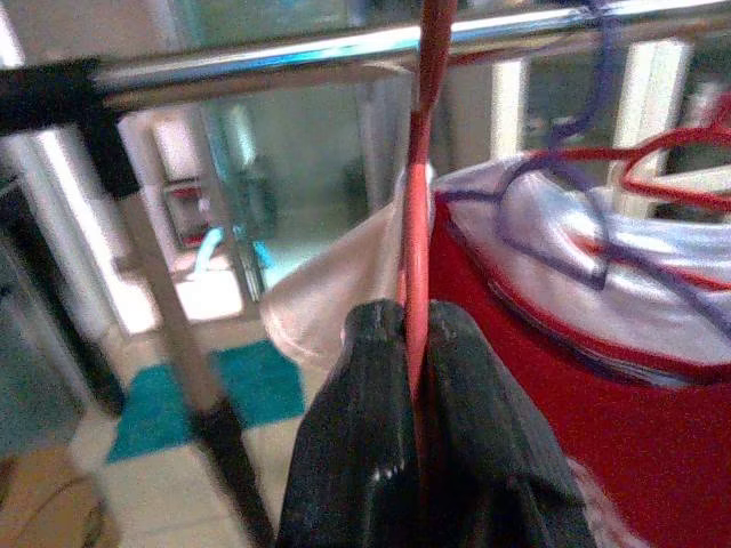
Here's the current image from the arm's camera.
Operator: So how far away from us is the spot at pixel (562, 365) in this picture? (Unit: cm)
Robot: 26.0cm
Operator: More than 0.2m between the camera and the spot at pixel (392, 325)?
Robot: nope
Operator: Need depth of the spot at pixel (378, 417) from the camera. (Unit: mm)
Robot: 62mm
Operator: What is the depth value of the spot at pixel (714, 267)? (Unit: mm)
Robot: 249mm
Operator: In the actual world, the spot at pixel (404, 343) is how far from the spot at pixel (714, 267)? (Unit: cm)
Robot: 24.9cm
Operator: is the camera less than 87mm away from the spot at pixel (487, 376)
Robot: yep
